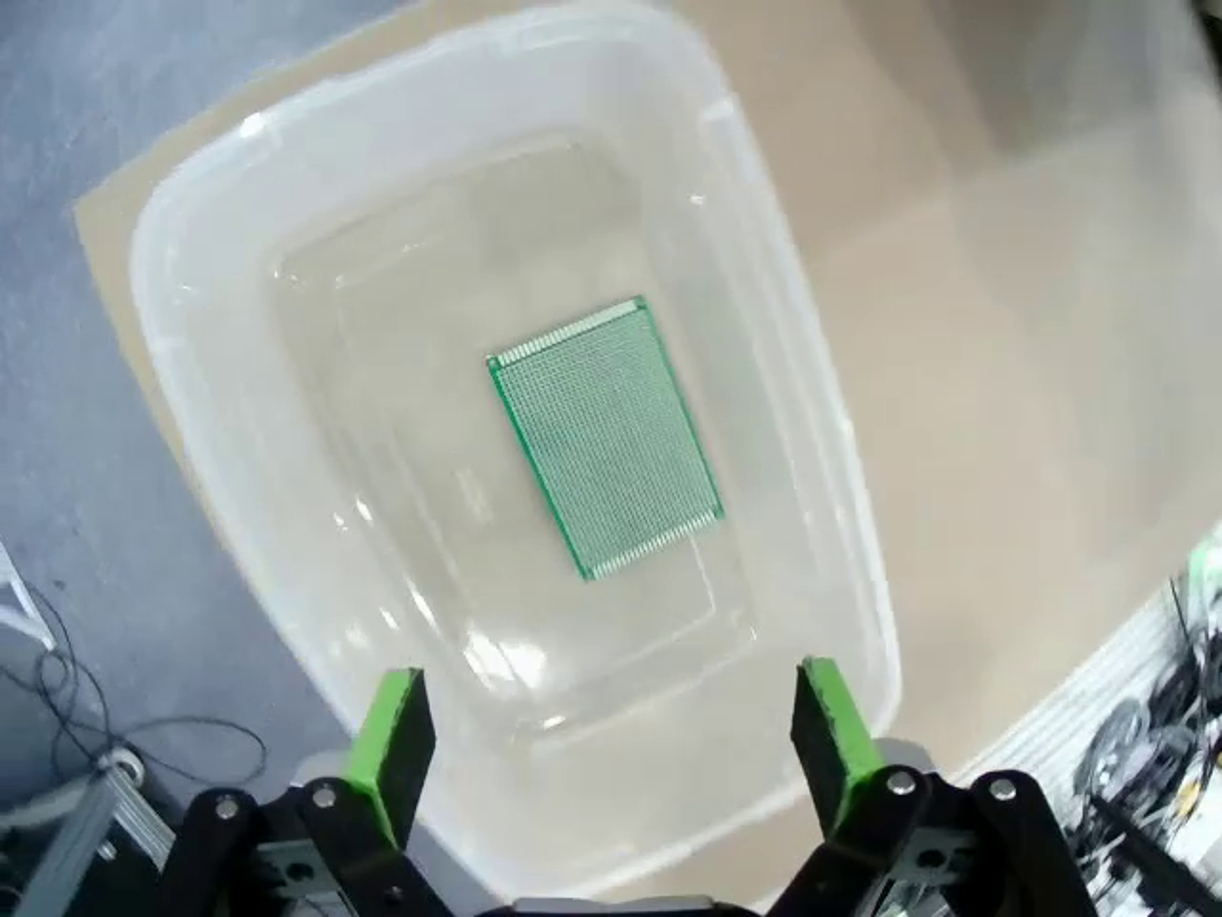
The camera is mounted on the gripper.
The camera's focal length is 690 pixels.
1. Do you know how wide the thin green perforated board is in inches?
Around 3.1 inches.
2. How far does the thin green perforated board lie from the point of view of this shot in inches?
Around 12.6 inches.
3. Next: overall length of the thin green perforated board. [inches]
Around 4.7 inches.
